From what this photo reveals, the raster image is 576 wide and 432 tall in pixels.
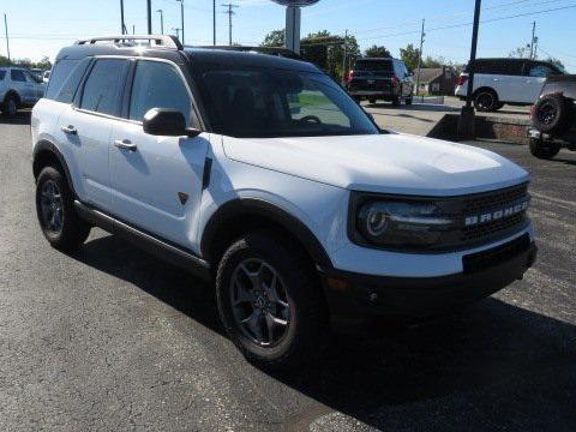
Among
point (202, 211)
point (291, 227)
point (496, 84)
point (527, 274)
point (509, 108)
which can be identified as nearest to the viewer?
point (291, 227)

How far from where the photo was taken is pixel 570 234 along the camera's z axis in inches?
259

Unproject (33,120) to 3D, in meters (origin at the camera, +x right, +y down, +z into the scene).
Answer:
(-2.49, -0.93, 5.71)

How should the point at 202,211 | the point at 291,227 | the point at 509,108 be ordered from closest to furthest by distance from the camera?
the point at 291,227 → the point at 202,211 → the point at 509,108

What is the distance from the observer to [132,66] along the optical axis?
173 inches

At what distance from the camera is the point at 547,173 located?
11.0 metres

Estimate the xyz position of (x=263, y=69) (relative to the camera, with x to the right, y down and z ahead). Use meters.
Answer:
(-0.18, -1.05, 4.21)

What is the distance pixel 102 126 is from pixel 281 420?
2.73 m

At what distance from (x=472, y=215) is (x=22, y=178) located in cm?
822

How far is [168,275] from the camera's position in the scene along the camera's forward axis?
4980 mm

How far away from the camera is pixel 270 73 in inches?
166

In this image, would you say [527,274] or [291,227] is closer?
[291,227]

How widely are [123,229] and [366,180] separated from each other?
2275mm

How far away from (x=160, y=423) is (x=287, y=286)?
0.92 meters

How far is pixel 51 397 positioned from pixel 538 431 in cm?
246

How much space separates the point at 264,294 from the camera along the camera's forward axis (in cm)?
332

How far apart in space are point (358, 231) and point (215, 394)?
118 cm

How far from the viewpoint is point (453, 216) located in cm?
291

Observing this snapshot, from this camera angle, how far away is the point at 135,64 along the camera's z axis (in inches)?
172

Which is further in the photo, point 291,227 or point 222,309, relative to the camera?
point 222,309

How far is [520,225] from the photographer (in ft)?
11.6

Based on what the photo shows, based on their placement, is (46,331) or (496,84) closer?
(46,331)

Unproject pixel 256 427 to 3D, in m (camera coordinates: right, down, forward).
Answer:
(-0.15, 1.03, 2.85)
